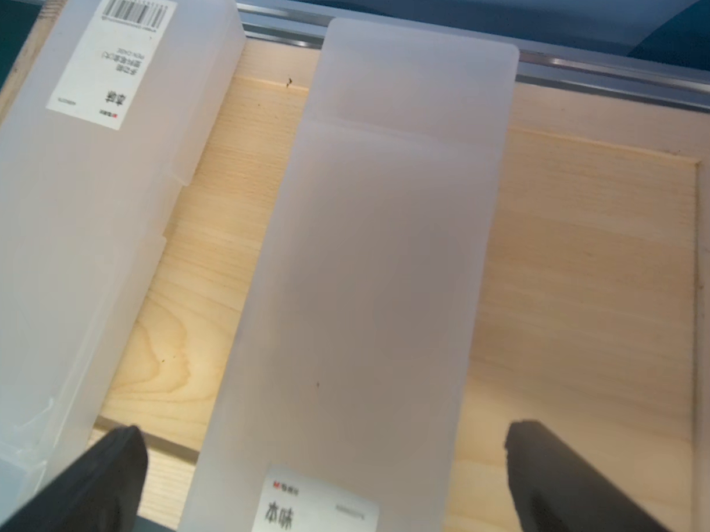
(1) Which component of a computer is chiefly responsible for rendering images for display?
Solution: The graphics processing unit (GPU).
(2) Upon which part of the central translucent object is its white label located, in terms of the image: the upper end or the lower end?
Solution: The lower end.
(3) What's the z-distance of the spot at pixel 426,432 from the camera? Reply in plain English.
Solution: Around 0.123 meters.
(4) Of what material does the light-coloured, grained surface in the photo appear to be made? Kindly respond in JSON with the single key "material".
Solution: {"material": "wood"}
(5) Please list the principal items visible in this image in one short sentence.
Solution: The image shows two frosted plastic boxes with white labels, a light wooden surface, a metallic rail and two dark gripper fingers.
